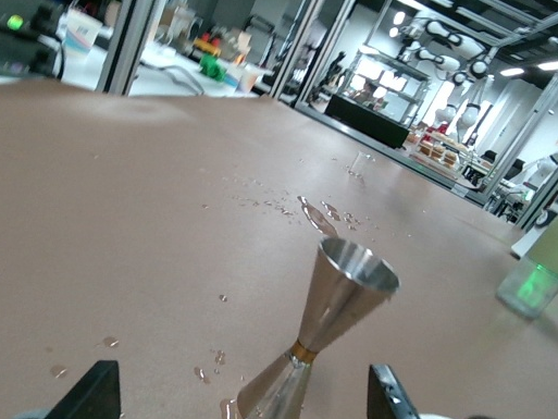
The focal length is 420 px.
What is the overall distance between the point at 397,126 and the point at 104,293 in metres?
2.291

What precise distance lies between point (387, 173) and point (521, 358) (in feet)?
3.205

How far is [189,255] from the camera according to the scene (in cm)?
38.9

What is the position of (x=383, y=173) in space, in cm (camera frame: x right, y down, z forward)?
(34.3, -11.7, 139.6)

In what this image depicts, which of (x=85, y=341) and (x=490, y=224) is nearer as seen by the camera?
(x=85, y=341)

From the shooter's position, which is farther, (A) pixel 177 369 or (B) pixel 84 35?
(B) pixel 84 35

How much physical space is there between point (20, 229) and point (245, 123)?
2.686 ft

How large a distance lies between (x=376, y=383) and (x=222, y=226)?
35.5 centimetres

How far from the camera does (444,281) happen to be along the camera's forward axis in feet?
2.177

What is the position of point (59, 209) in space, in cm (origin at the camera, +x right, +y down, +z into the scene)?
(-18.9, 0.0, 35.8)

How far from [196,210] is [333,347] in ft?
0.726

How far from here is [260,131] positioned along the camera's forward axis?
1090 millimetres

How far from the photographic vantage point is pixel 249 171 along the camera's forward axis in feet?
2.362

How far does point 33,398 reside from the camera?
20.1 centimetres

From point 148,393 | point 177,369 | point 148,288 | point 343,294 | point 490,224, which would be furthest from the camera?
point 490,224

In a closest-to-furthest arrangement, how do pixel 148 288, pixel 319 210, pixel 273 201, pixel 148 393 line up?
pixel 148 393, pixel 148 288, pixel 273 201, pixel 319 210

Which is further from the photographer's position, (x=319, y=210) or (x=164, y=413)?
(x=319, y=210)

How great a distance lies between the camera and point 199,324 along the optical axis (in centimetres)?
30.8

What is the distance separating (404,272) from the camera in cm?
61.5

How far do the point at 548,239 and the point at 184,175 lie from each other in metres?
0.572

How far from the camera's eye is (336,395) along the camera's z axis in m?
0.307

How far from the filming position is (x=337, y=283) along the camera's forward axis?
208 millimetres

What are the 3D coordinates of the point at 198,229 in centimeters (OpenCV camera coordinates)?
(-8.5, 2.1, 44.5)
